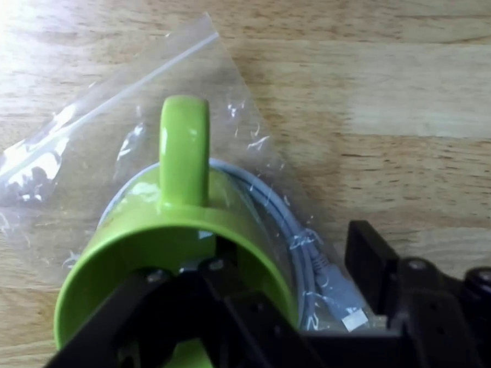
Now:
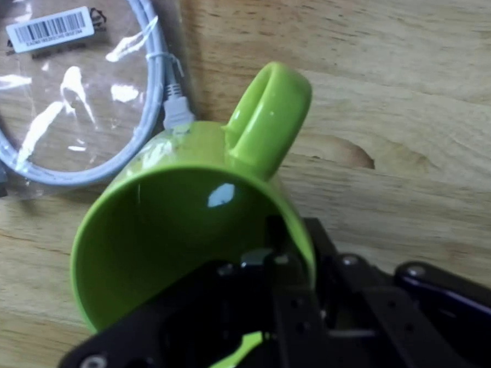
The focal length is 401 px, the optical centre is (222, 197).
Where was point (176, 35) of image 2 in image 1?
[316, 212]
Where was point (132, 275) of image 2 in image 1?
out of view
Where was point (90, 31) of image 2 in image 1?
hidden
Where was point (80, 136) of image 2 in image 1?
hidden
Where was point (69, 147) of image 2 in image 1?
hidden
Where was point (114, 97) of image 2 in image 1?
hidden
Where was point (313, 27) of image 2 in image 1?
[459, 185]
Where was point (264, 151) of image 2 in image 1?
moved
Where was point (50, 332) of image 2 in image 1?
out of view
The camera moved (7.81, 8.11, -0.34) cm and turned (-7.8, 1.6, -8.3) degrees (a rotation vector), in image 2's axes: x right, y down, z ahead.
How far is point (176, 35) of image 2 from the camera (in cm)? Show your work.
Match in image 1: (316, 212)
Lens distortion: small
Corrected for the turn = (316, 212) rotated by (7.8, -1.6, 8.3) degrees = (305, 170)
Parallax in y = 170 - 35 = 135 px
Pixels from centre = 170 - 197 = -27 px
Depth = (focal length * move down - pixels from centre * move ahead) / parallax = (401 * 8.11 - (-27) * (-0.34)) / 135 = (3252.11 - 9.18) / 135 = 3242.93 / 135 = 24.0 cm
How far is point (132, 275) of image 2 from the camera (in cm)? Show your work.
Match in image 1: out of view, so can't triangulate
Depth by eye: about 18.8 cm
